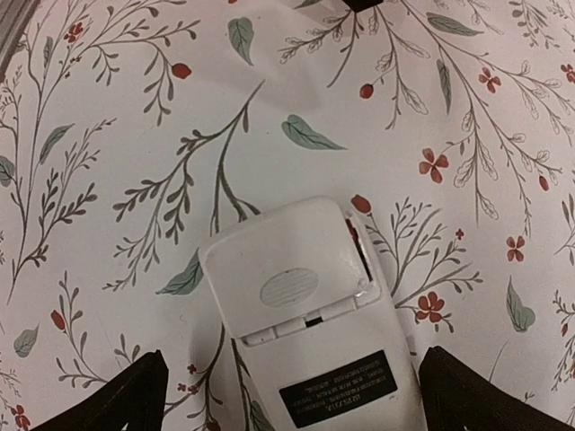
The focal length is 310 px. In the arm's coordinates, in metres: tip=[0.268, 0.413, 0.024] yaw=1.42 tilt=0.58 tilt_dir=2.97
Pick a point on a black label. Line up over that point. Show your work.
Black label: pixel (314, 400)
Where the gripper would land: (292, 371)
Offset right in the image ~ 0.007 m
Offset up in the image ~ -0.009 m
Image right, in the arm's axes = (cos(yaw), sin(yaw)) = (cos(1.42), sin(1.42)) = (0.150, 0.989)
Image up, in the arm's axes = (-sin(yaw), cos(yaw)) = (-0.989, 0.150)
Move = offset right * image right + offset up * image up = 0.007 * (0.150, 0.989) + (-0.009) * (-0.989, 0.150) = (0.010, 0.006) m
Goal = tip + move = (0.268, 0.413) + (0.010, 0.006) = (0.278, 0.419) m
Length of the move = sqrt(0.010**2 + 0.006**2) = 0.012 m
Lined up already (within 0.02 m)? 0.012 < 0.02, so yes
